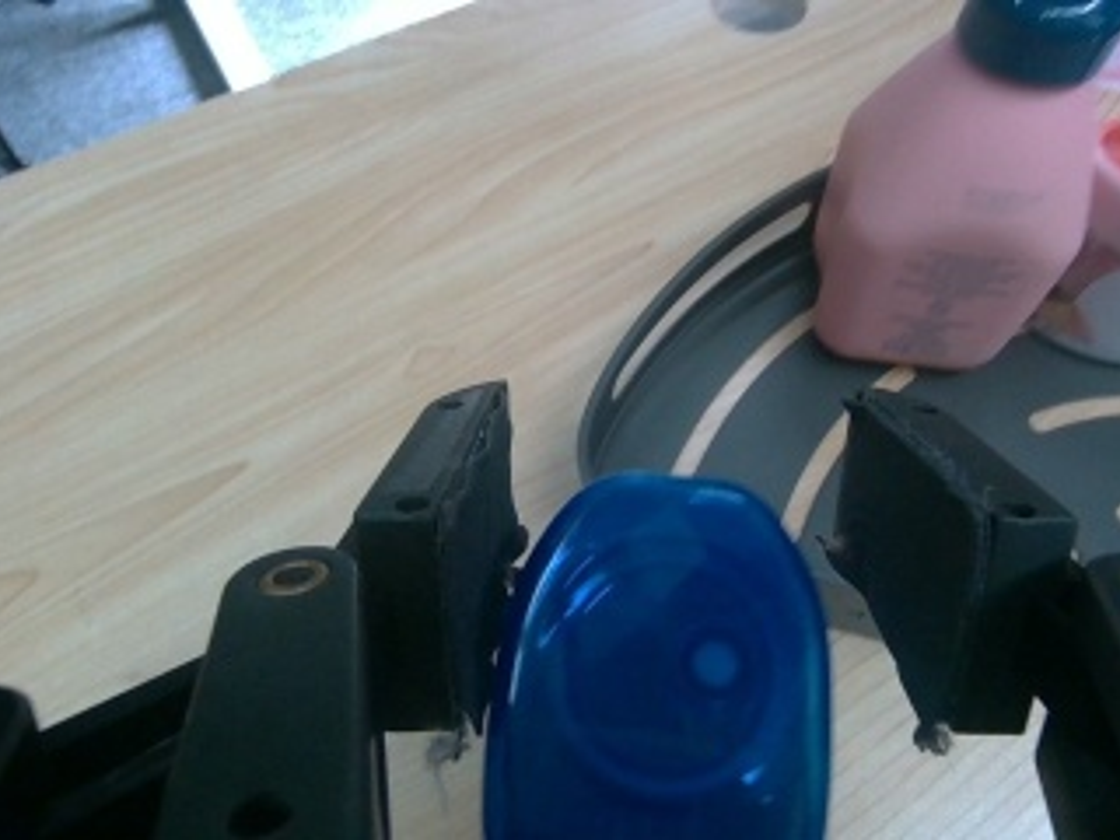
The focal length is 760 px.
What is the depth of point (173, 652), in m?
0.235
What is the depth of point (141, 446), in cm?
27.0
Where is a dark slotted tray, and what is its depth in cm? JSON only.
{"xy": [715, 404], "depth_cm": 27.4}
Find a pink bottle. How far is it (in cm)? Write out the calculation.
Location: (950, 222)
Edges: (840, 146), (1087, 200)
Apparent span = √((1087 − 840)² + (200 − 146)²) = 253 px
Physical span ≈ 7.2 cm
Depth = focal length × physical span / apparent span = 760 × 7.2 / 253 = 21.6 cm
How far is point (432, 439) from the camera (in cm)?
9.0
